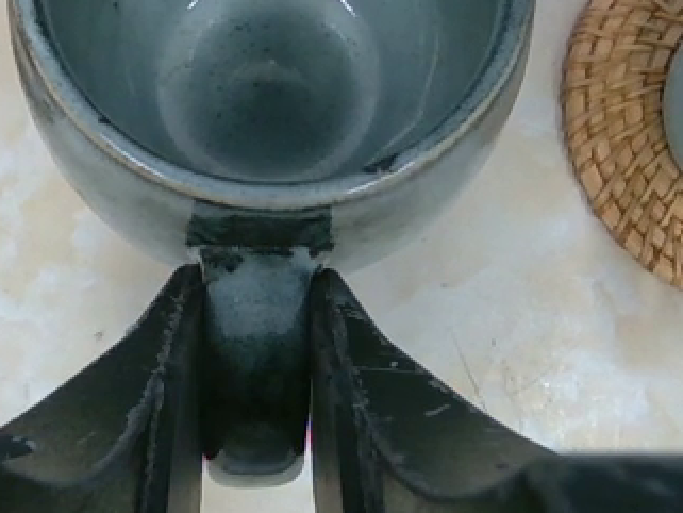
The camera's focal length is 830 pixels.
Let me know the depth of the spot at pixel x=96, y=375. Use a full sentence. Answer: The spot at pixel x=96, y=375 lies at roughly 9.6 centimeters from the camera.
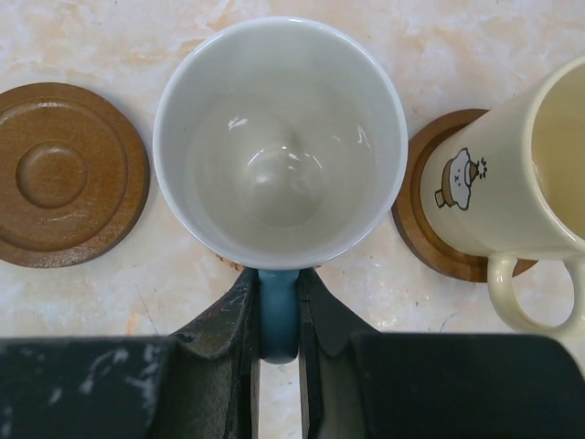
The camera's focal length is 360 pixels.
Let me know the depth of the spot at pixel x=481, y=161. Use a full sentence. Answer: The spot at pixel x=481, y=161 lies at roughly 15.5 centimeters from the camera.
